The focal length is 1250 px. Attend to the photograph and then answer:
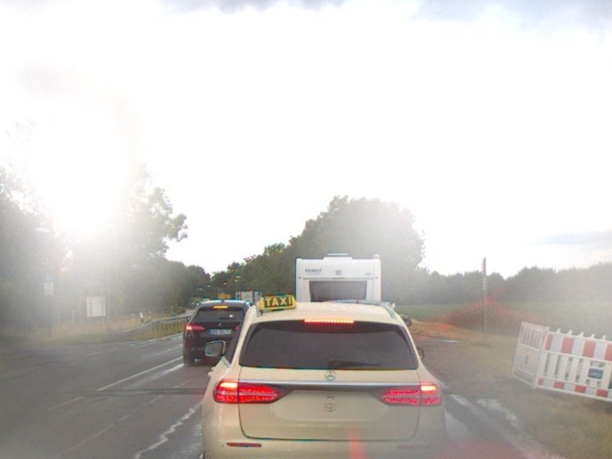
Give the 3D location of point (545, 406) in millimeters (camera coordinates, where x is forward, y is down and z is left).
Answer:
(16853, 2293, -3255)

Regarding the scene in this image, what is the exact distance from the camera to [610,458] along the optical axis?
1134 cm

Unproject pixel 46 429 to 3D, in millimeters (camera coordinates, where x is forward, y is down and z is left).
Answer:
(15184, 2317, 3144)

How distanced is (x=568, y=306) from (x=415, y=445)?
4855 centimetres

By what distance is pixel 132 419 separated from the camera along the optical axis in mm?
16033

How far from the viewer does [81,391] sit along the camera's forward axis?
71.4ft

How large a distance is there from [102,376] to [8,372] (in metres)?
4.88

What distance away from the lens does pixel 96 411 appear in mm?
17791

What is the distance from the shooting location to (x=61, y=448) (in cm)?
1311

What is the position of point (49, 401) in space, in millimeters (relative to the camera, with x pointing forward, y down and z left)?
(19982, 2612, 4088)

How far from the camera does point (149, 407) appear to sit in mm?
17955

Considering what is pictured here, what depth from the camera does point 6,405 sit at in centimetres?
1852

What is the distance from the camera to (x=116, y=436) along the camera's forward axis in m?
14.2

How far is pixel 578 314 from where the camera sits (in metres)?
54.2
